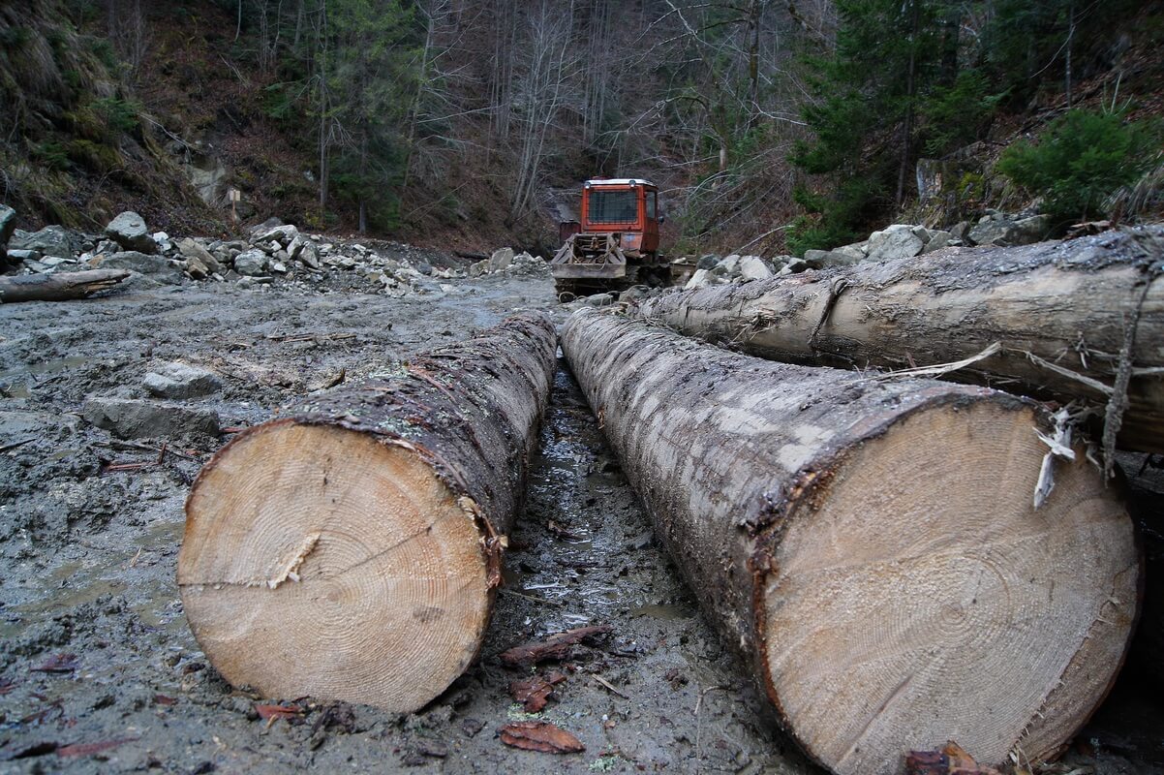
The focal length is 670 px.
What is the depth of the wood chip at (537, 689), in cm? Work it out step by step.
Edge pixels: (510, 691), (566, 677)
True span ≈ 18.9 cm
Span in the image = √((566 − 510)² + (691 − 677)²) = 58 px
Depth = focal length × true span / span in the image = 670 × 18.9 / 58 = 218.3 cm
